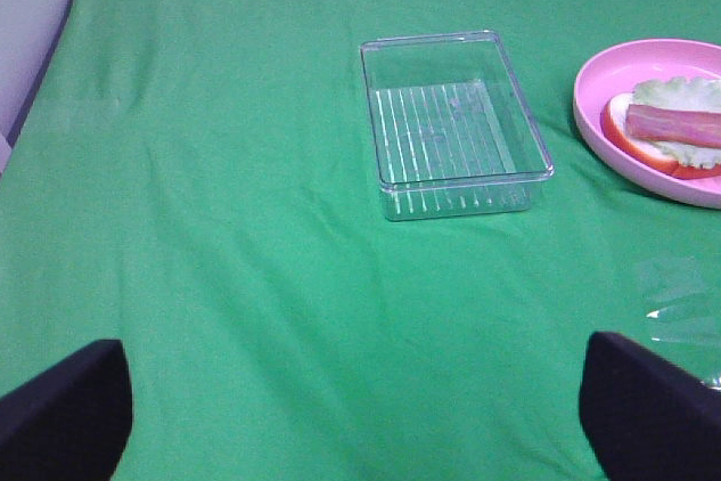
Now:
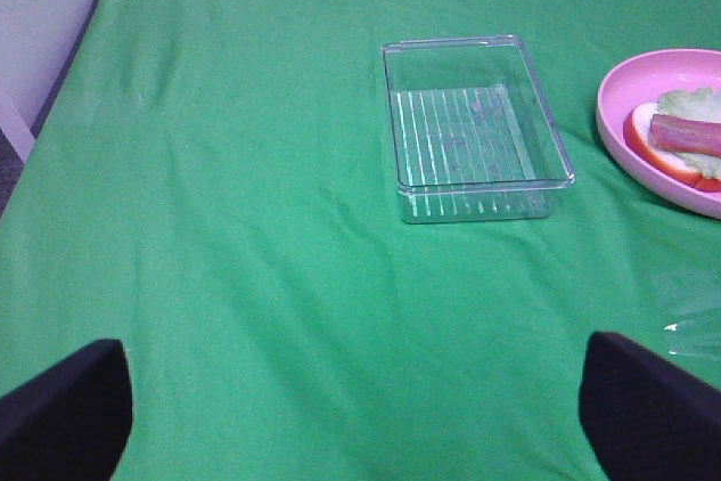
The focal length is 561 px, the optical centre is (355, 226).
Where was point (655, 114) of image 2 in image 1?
[631, 104]
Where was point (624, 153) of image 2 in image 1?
[602, 143]
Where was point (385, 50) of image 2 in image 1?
[363, 48]
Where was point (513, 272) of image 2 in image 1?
[496, 266]
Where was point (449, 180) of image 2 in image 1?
[430, 176]
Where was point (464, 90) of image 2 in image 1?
[442, 86]
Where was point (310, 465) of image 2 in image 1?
[301, 466]
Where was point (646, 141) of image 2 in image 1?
[623, 132]
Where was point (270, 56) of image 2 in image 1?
[248, 57]
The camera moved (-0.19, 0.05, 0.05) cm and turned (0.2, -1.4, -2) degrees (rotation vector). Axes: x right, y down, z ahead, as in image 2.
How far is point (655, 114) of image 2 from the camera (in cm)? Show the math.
Same point in image 1: (631, 104)
Lens distortion: small
Without the rotation = (631, 104) rotated by (-0.2, 1.4, 2) degrees = (652, 115)
Parallax in x = 652 − 655 = -3 px, too small to triangulate
Depth by eye ≈ 49.1 cm
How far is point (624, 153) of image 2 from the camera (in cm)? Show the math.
Same point in image 1: (602, 143)
Lens distortion: small
Without the rotation = (602, 143) rotated by (-0.2, 1.4, 2) degrees = (621, 153)
Parallax in x = 621 − 624 = -3 px, too small to triangulate
Depth by eye ≈ 46.7 cm
